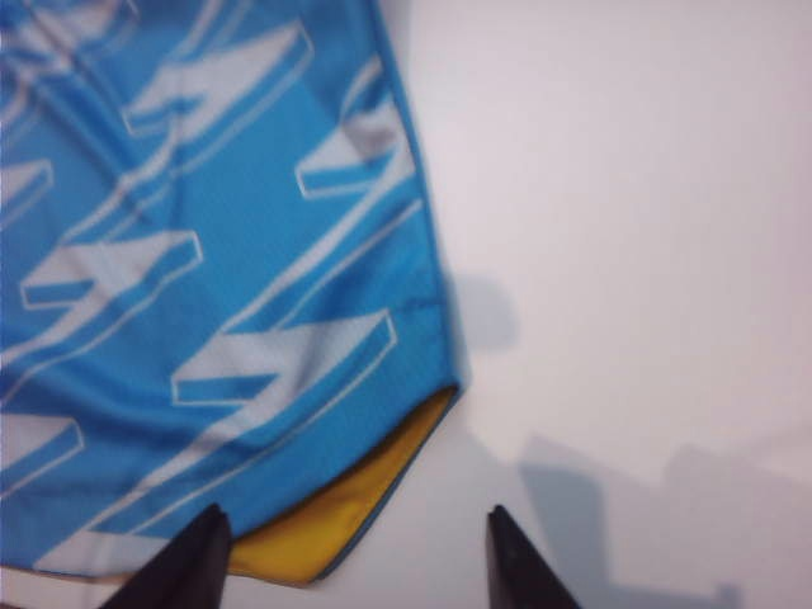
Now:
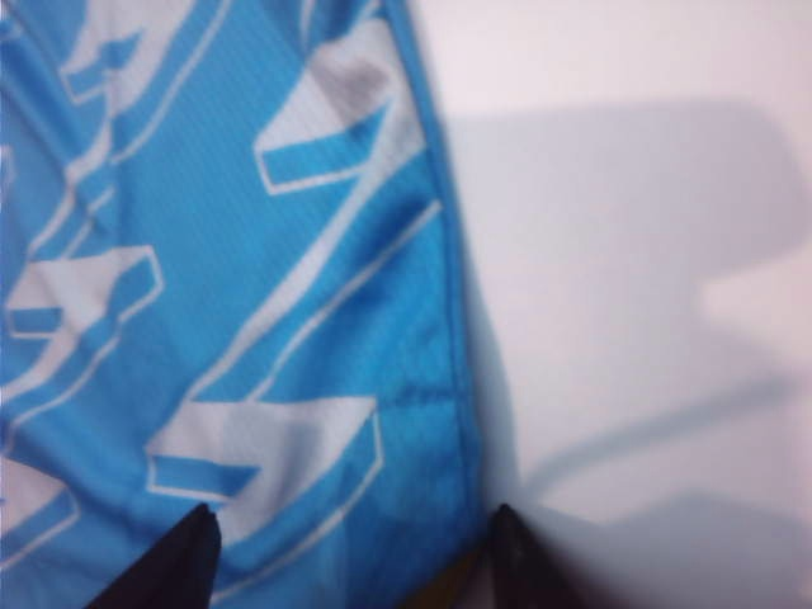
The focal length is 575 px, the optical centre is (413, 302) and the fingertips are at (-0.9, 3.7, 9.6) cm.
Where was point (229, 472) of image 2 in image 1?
[250, 381]
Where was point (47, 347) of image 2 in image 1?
[68, 312]
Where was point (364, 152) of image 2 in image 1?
[375, 175]
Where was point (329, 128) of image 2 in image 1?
[352, 161]
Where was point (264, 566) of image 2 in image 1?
[276, 441]
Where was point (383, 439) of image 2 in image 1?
[396, 328]
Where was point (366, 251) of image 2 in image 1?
[372, 230]
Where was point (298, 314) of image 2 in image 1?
[319, 270]
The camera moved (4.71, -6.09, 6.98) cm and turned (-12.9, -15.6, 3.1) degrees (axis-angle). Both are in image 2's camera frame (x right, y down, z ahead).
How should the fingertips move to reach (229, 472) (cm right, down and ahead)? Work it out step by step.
In image 1: (250, 381)
Lens distortion: small
With the camera's turn undone = (250, 381) rotated by (12.9, 15.6, -3.1) degrees = (413, 254)
Parallax in y = 254 − 472 = -218 px
Pixels from centre = 254 − 302 = -48 px
Depth = (focal length × move down − pixels from centre × move ahead) ÷ parallax = (575 × (-6.09) − (-48) × 6.98) ÷ (-218) = (-3501.75 − (-335.04)) ÷ (-218) = -3166.71 ÷ (-218) = 14.5 cm
Right of the camera = (x − centre x) × depth ÷ focal length = (229 − 413) × 14.5 ÷ 575 = -4.6 cm
Down from the camera = (y − centre y) × depth ÷ focal length = (472 − 302) × 14.5 ÷ 575 = 4.3 cm
From the fingertips = (right, down, depth) − fingertips = (-4.6, 4.3, 14.5) − (-0.9, 3.7, 9.6) = (-3.7, 0.6, 4.9) cm
Would closing now pinch that exact spot? no
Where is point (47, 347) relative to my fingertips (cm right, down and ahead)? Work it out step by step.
In image 1: (68, 312)
Lens distortion: small
With the camera's turn undone = (68, 312) rotated by (12.9, 15.6, -3.1) degrees = (249, 199)
Parallax in x = 249 − 47 = 202 px
Pixels from centre = 249 − 413 = -164 px
Depth = (focal length × move right − pixels from centre × move ahead) ÷ parallax = (575 × 4.71 − (-164) × 6.98) ÷ 202 = (2708.25 − (-1144.72)) ÷ 202 = 3852.97 ÷ 202 = 19.1 cm
Right of the camera ≈ -12.0 cm
Down from the camera ≈ 1.5 cm
From the fingertips = (right, down, depth) − fingertips = (-12.0, 1.5, 19.1) − (-0.9, 3.7, 9.6) = (-11.1, -2.2, 9.5) cm
Would closing now pinch that exact spot? no
